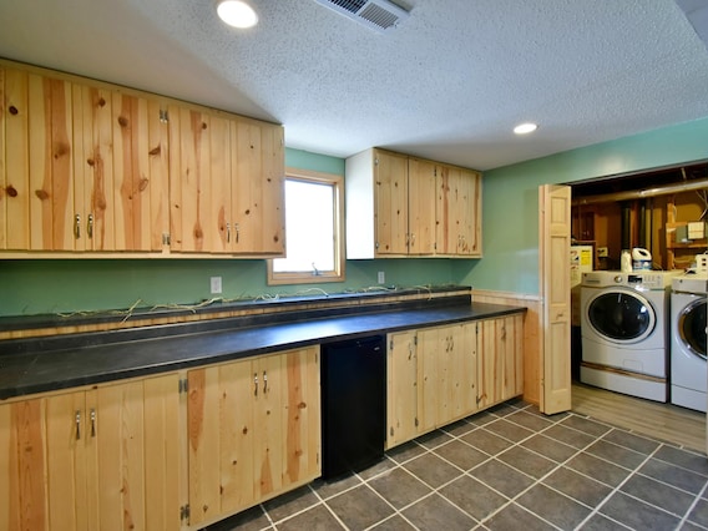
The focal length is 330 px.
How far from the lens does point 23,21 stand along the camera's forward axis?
125cm

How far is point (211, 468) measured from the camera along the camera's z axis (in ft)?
5.28

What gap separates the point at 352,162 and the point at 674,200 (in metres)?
4.26

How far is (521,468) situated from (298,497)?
4.81ft

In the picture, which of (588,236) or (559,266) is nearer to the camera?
(559,266)

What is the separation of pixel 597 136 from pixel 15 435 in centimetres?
397

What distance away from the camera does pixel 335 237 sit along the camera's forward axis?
308 cm

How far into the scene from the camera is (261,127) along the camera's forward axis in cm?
221

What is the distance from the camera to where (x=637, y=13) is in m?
1.36

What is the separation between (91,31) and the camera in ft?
4.34

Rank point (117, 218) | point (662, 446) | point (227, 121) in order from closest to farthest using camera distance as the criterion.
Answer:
1. point (117, 218)
2. point (227, 121)
3. point (662, 446)

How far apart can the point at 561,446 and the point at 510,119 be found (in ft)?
7.87

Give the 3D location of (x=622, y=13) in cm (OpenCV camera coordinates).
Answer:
(106, -100, 136)

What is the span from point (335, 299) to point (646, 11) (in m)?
2.26

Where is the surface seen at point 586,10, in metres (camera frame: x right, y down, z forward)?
(0.91, -1.00, 1.34)

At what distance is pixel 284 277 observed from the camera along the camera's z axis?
8.95 ft

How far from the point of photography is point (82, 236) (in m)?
1.63

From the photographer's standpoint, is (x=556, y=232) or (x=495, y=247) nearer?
(x=556, y=232)

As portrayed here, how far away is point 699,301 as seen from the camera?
303 cm

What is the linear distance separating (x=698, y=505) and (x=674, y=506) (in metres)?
0.13

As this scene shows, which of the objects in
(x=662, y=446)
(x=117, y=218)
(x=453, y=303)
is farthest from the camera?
(x=453, y=303)

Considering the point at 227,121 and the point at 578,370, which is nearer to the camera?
the point at 227,121

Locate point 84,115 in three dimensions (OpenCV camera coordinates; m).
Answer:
(-1.41, -0.78, 1.63)
